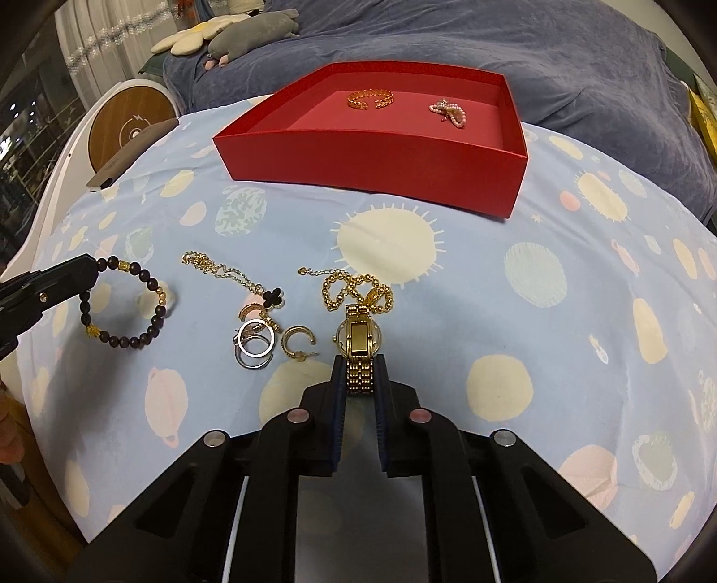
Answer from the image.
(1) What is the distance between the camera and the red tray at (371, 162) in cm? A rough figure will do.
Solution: about 17 cm
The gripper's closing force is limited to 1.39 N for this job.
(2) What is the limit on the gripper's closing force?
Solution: 1.39 N
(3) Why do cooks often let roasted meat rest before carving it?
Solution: Resting helps the meat keep more of its juices when it is cut.
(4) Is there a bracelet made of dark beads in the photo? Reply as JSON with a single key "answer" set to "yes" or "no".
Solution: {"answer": "yes"}
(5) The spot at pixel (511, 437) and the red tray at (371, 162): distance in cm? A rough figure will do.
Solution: about 17 cm
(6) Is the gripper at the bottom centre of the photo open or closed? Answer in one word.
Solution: Open
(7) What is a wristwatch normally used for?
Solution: It is worn on the wrist to tell the time.
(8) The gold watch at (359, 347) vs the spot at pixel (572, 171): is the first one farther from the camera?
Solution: no
